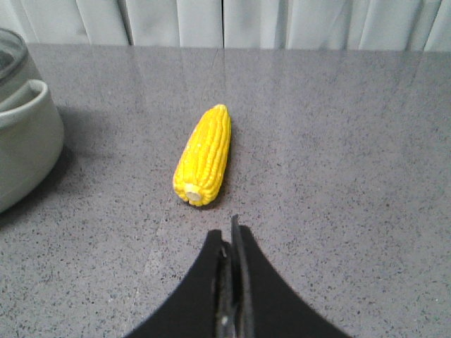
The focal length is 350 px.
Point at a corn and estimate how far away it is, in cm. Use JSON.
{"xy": [199, 172], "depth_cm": 35.6}
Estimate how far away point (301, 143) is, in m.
0.463
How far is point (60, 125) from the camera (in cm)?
41.9
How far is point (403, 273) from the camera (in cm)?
31.3
